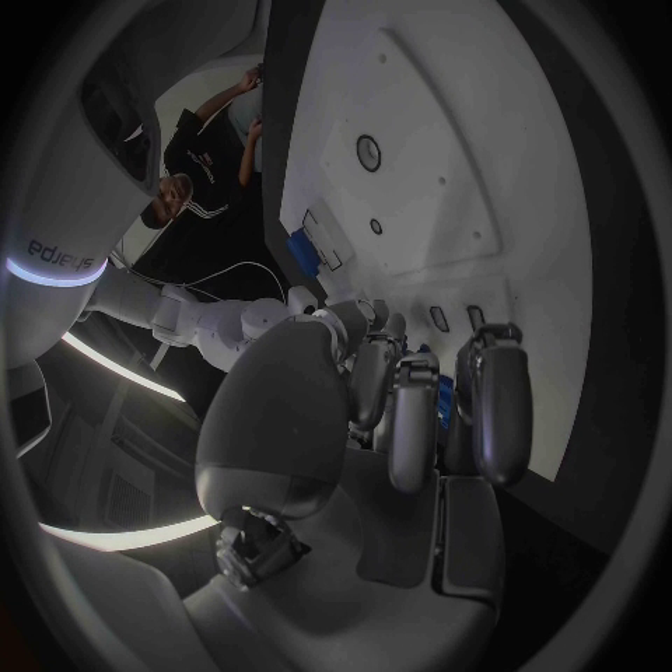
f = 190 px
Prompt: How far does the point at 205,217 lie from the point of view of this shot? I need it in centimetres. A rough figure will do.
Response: 90

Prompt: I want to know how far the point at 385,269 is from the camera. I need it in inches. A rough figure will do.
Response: 7

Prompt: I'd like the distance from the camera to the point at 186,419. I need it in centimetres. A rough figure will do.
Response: 214

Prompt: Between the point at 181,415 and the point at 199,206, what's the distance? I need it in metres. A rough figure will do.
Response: 2.45

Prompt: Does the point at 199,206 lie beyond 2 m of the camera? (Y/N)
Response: N.

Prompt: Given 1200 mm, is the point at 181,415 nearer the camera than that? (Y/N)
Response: N.

